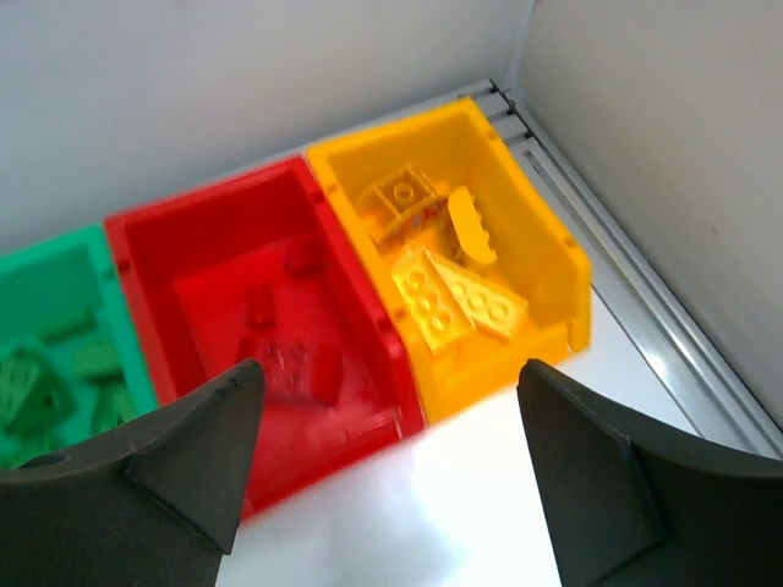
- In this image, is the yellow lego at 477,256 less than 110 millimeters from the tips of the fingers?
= no
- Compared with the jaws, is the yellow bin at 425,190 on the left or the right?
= right
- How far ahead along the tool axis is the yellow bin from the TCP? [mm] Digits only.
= 203
